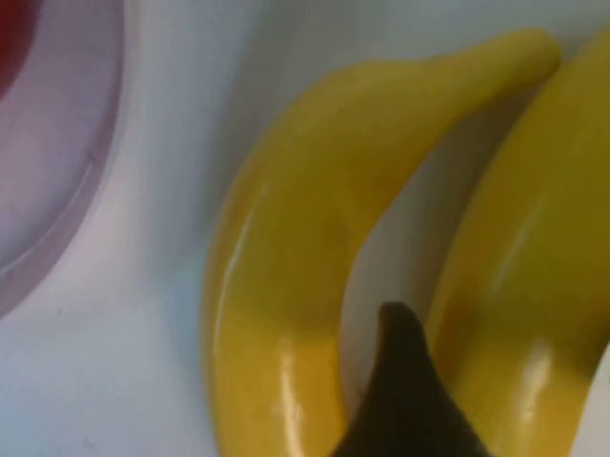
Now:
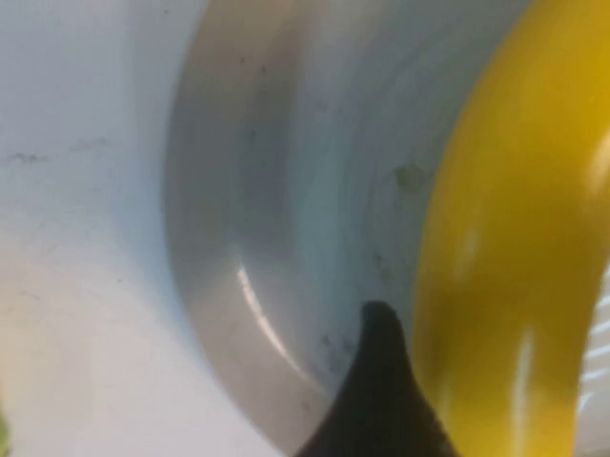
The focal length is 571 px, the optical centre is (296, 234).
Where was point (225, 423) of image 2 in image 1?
out of view
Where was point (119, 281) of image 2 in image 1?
out of view
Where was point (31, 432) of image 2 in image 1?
out of view
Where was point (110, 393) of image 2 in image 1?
out of view
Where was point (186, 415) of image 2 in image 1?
out of view
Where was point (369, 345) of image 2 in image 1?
on the gripper
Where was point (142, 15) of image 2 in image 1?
out of view
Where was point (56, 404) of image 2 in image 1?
out of view
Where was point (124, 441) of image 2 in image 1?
out of view
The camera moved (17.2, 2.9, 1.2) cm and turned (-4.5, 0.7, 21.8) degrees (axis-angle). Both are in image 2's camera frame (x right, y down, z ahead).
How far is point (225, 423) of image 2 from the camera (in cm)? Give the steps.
In image 1: out of view, so can't triangulate
Estimated depth ≈ 17.7 cm
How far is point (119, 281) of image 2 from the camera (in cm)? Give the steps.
In image 1: out of view, so can't triangulate
Estimated depth ≈ 16.1 cm
